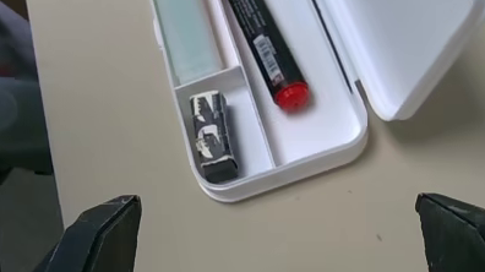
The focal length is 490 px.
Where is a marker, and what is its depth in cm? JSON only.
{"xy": [254, 14], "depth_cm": 25.3}
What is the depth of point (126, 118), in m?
0.265
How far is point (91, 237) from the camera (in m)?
0.095
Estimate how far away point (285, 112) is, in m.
0.243
